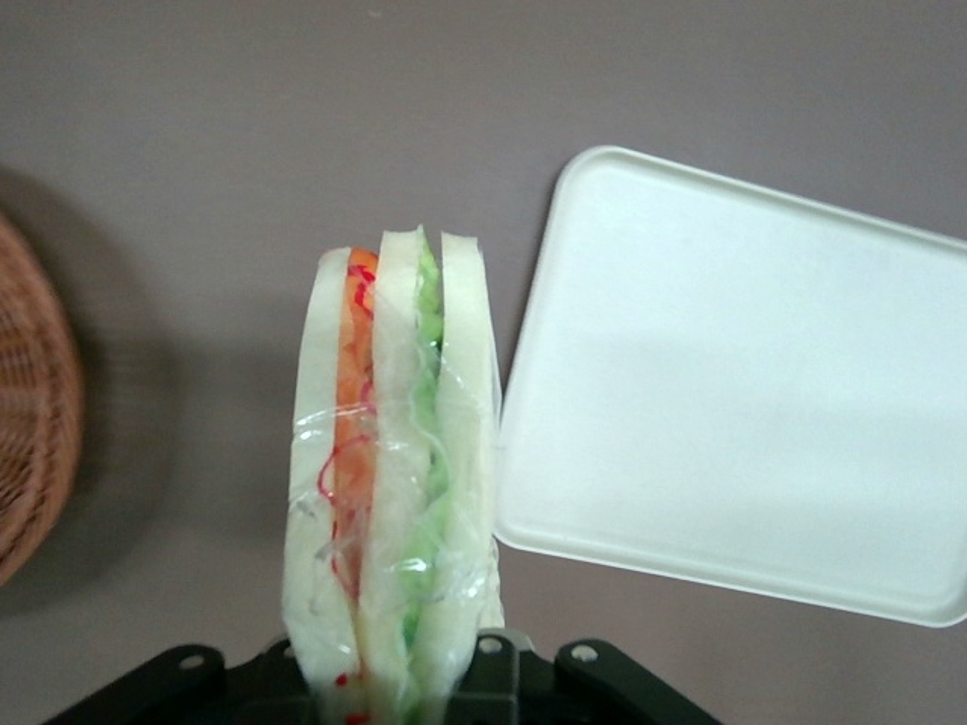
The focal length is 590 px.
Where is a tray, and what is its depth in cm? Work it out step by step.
Position in the image: (741, 385)
Edge pixels: (721, 586), (795, 197)
Span in the image = √((795 − 721)² + (586 − 197)²) = 396 px
Actual span ≈ 27.2 cm
Depth = focal length × actual span / span in the image = 590 × 27.2 / 396 = 40.5 cm
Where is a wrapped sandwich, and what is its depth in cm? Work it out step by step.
Position in the image: (396, 484)
Edge pixels: (290, 477), (492, 474)
Span in the image = √((492 − 290)² + (477 − 474)²) = 202 px
Actual span ≈ 4.6 cm
Depth = focal length × actual span / span in the image = 590 × 4.6 / 202 = 13.4 cm
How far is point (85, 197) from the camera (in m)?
0.349
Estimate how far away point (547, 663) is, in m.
0.113
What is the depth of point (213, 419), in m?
0.375
